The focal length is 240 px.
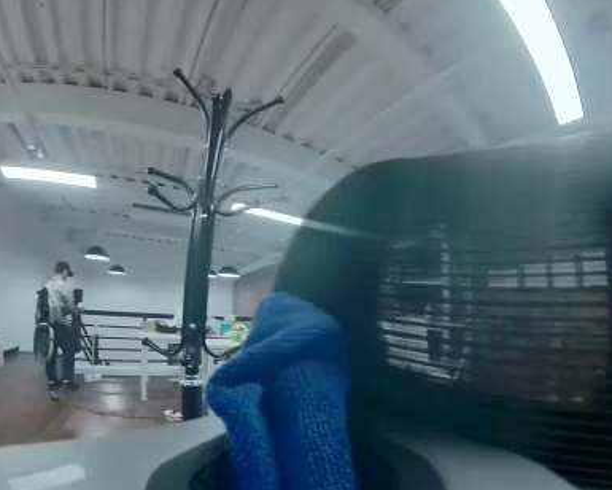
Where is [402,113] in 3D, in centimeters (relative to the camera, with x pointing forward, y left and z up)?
(217.5, -93.3, 130.5)

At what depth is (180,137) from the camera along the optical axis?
6.889 ft

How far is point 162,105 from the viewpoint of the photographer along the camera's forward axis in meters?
1.978

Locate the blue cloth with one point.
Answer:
[286,425]

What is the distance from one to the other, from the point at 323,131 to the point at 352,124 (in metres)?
0.313

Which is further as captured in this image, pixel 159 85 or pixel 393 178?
pixel 159 85

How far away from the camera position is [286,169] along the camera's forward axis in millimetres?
2698

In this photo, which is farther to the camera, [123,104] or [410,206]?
[123,104]

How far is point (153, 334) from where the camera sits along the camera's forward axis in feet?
9.083

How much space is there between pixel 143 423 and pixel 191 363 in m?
2.223

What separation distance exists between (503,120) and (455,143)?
62.0 cm

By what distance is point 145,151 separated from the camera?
8.920 ft

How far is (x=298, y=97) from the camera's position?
2.105 m

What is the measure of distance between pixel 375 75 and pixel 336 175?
1358 mm

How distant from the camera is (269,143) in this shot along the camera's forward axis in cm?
255.5

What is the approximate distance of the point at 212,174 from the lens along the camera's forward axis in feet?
1.772

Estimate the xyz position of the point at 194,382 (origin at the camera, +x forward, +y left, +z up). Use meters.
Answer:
(0.430, 0.242, -0.288)

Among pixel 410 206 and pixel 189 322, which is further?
pixel 189 322
